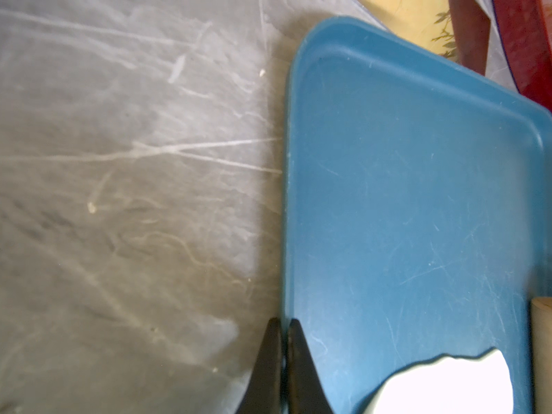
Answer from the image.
If the white dough @ (461,385) were pushed directly toward the centre of the photo, which way would it move in the image, right or left? left
If grasping right here misses the white dough @ (461,385), was the gripper too far to the left or right in the camera view? left
To tow the blue tray @ (421,249) toward the nearer side edge of the picture, do you pull it right? yes
